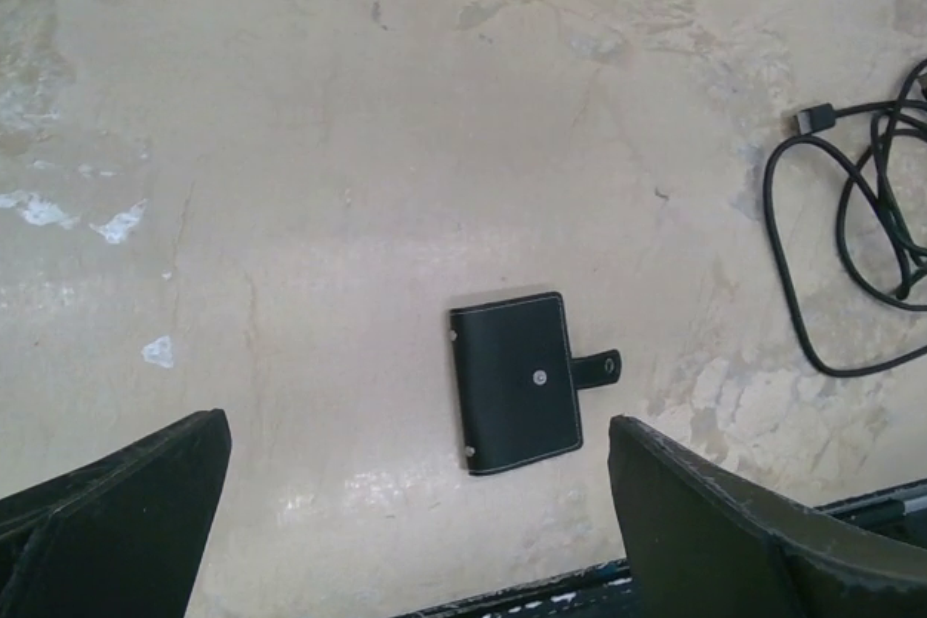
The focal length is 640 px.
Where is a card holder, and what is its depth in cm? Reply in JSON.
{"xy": [520, 372], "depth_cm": 40.3}
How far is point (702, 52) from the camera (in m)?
0.460
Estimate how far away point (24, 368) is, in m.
0.323
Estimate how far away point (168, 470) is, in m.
0.114
